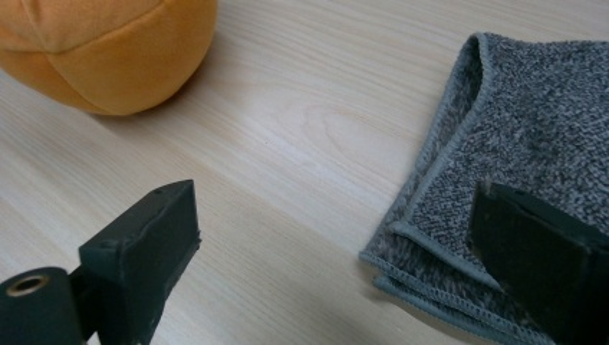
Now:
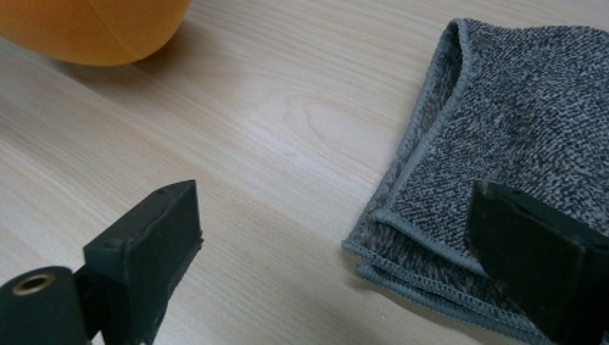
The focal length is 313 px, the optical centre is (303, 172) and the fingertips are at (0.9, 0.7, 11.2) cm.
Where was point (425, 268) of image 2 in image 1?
[443, 281]
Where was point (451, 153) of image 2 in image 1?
[470, 167]
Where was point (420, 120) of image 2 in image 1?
[438, 132]
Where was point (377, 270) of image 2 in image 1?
[393, 282]
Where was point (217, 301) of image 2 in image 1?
[236, 307]
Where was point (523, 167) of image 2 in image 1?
[544, 183]
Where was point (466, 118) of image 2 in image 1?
[485, 132]
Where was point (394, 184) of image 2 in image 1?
[412, 197]
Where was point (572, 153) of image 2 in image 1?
[595, 170]
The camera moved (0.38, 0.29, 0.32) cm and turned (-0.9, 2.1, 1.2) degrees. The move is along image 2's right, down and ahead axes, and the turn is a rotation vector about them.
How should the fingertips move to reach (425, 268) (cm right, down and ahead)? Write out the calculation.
Same point in image 1: (443, 281)
Lens distortion: small
With the camera's turn undone = (443, 281) rotated by (0.9, -2.1, -1.2) degrees = (431, 271)
Parallax in x = 431 − 425 = 6 px, too small to triangulate
Depth ≈ 13.8 cm
Right of the camera = (x − centre x) × depth / focal length = (425 − 303) × 13.8 / 313 = 5.4 cm
Down from the camera = (y − centre y) × depth / focal length = (268 − 172) × 13.8 / 313 = 4.2 cm
From the fingertips = (right, down, depth) − fingertips = (5.4, 4.2, 13.8) − (0.9, 0.7, 11.2) = (4.5, 3.5, 2.6) cm
Between the fingers? no
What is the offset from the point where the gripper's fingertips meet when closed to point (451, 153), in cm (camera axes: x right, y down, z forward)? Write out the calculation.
Same point in image 1: (470, 167)
Lens distortion: small
With the camera's turn undone = (470, 167) rotated by (0.9, -2.1, -1.2) degrees = (455, 159)
Parallax in y = 159 − 153 = 6 px, too small to triangulate
Depth ≈ 15.9 cm
Right of the camera = (x − centre x) × depth / focal length = (451 − 303) × 15.9 / 313 = 7.5 cm
Down from the camera = (y − centre y) × depth / focal length = (153 − 172) × 15.9 / 313 = -1.0 cm
From the fingertips = (right, down, depth) − fingertips = (7.5, -1.0, 15.9) − (0.9, 0.7, 11.2) = (6.6, -1.7, 4.7) cm
Between the fingers? no
